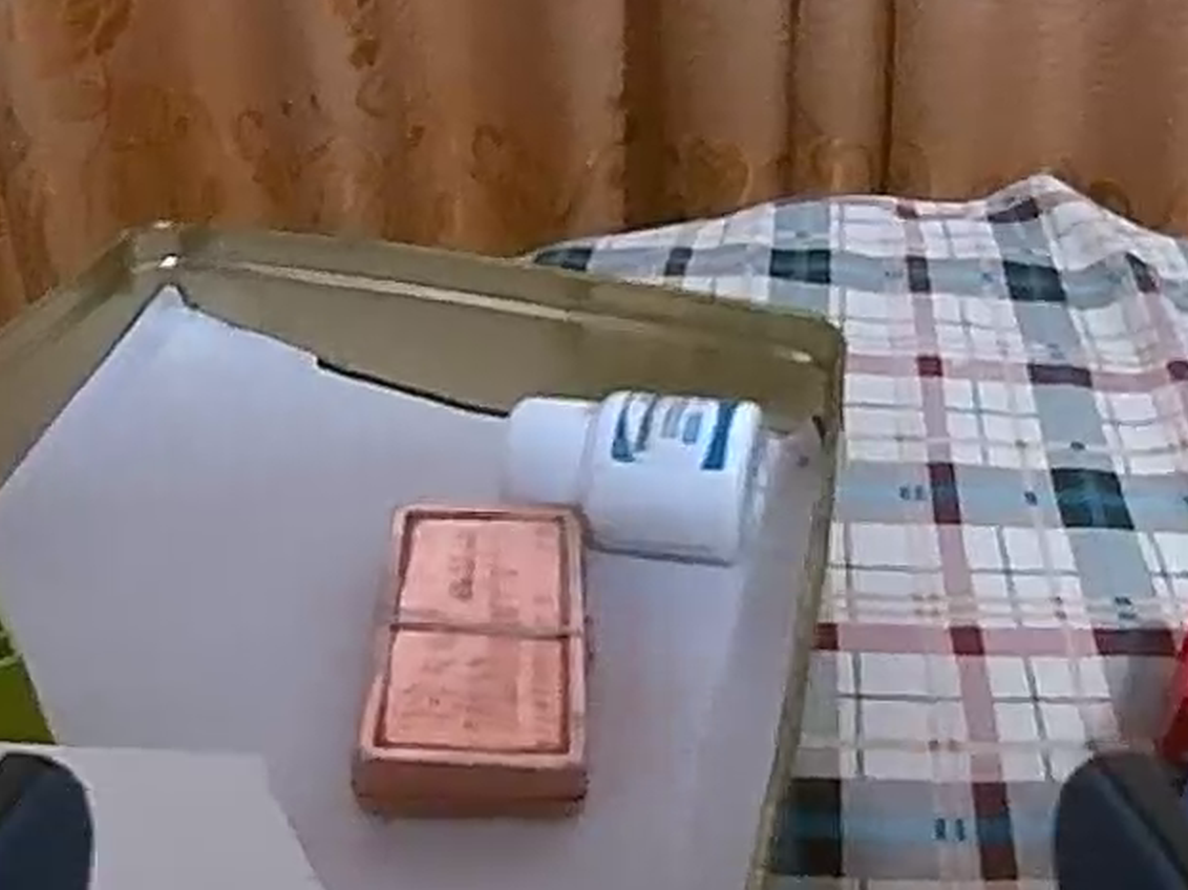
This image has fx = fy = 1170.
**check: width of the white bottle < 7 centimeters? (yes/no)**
Yes.

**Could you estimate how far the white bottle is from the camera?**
It's roughly 25.0 centimeters from the lens.

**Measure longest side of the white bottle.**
Somewhere around 5.8 centimeters.

